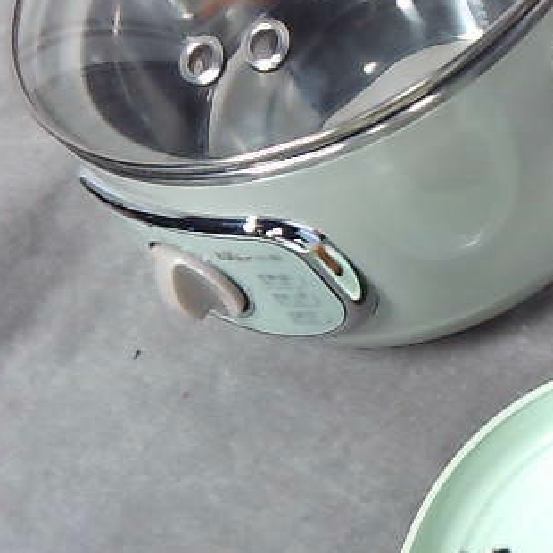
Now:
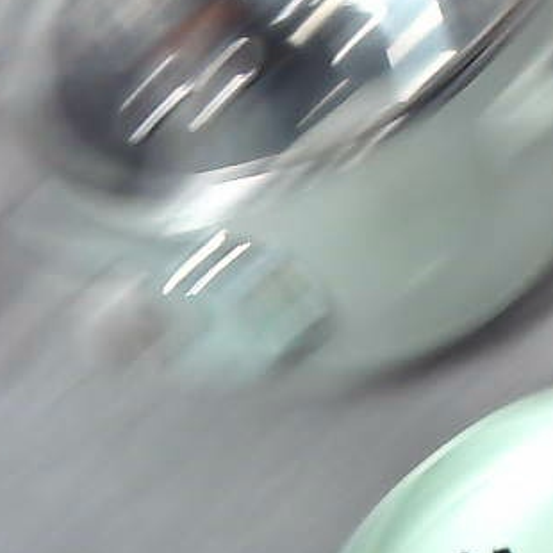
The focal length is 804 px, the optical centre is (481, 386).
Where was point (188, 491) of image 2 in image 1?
[239, 466]
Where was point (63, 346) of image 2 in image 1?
[114, 323]
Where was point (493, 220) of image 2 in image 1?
[543, 185]
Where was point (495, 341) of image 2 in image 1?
[545, 312]
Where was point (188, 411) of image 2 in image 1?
[237, 386]
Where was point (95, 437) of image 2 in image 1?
[147, 413]
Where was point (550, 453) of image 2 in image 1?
out of view
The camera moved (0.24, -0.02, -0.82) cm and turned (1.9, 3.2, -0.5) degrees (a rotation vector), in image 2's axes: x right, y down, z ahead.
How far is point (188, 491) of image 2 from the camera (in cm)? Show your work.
Same point in image 1: (239, 466)
Lens distortion: small
With the camera's turn undone = (239, 466) rotated by (-1.9, -3.2, 0.5) degrees = (187, 492)
Parallax in x = 187 - 188 = -1 px, too small to triangulate
Depth ~ 37.1 cm
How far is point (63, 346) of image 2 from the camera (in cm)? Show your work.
Same point in image 1: (114, 323)
Lens distortion: small
With the camera's turn undone = (114, 323) rotated by (-1.9, -3.2, 0.5) degrees = (60, 345)
Parallax in x = 60 - 63 = -3 px, too small to triangulate
Depth ~ 42.8 cm
